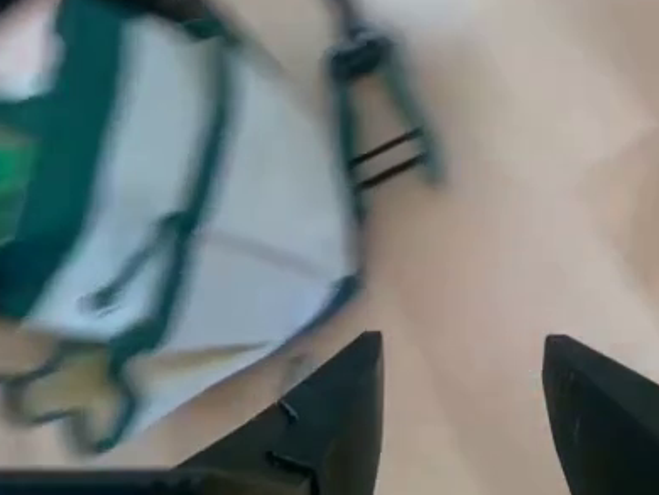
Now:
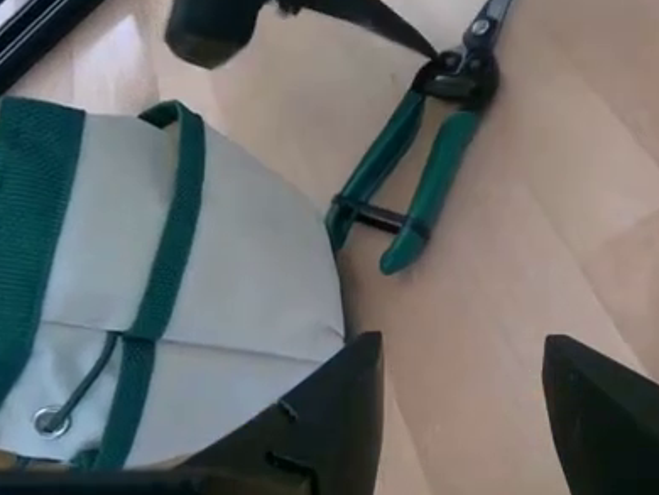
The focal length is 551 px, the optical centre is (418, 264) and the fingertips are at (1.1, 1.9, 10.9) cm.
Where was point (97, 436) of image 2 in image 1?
[138, 319]
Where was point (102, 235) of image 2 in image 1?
[151, 128]
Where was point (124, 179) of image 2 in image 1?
[171, 80]
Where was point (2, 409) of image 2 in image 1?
[53, 285]
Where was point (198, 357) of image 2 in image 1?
[232, 255]
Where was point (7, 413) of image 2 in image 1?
[58, 289]
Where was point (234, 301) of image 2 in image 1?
[262, 206]
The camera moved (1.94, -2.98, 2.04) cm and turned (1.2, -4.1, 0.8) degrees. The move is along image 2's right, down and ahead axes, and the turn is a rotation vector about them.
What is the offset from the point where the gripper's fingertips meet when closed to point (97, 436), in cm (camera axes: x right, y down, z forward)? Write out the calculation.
Same point in image 1: (138, 319)
Lens distortion: small
With the camera's turn undone = (138, 319) rotated by (-1.2, 4.1, -0.8) degrees = (186, 332)
Parallax in y = 332 - 436 = -104 px
Pixels from centre = 332 - 264 = 68 px
Depth = (focal length × move down - pixels from centre × move ahead) / parallax = (551 × (-2.98) - 68 × 2.04) / (-104) = (-1641.98 - 138.72) / (-104) = -1780.7 / (-104) = 17.1 cm
Right of the camera ≈ -10.1 cm
Down from the camera ≈ 5.4 cm
Offset = (right, down, depth) - fingertips = (-10.1, 5.4, 17.1) - (1.1, 1.9, 10.9) = (-11.2, 3.5, 6.2) cm
Would closing now pinch that exact spot? no
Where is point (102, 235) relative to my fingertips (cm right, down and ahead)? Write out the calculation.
Same point in image 1: (151, 128)
Lens distortion: small
With the camera's turn undone = (151, 128) rotated by (-1.2, 4.1, -0.8) degrees = (198, 148)
Parallax in x = 198 - 102 = 96 px
Pixels from centre = 198 - 418 = -220 px
Depth = (focal length × move right - pixels from centre × move ahead) / parallax = (551 × 1.94 - (-220) × 2.04) / 96 = (1068.94 - (-448.8)) / 96 = 1517.74 / 96 = 15.8 cm
Right of the camera = (x - centre x) × depth / focal length = (102 - 418) × 15.8 / 551 = -9.1 cm
Down from the camera = (y - centre y) × depth / focal length = (235 - 264) × 15.8 / 551 = -0.8 cm
Offset = (right, down, depth) - fingertips = (-9.1, -0.8, 15.8) - (1.1, 1.9, 10.9) = (-10.2, -2.7, 4.9) cm
Would closing now pinch that exact spot? no
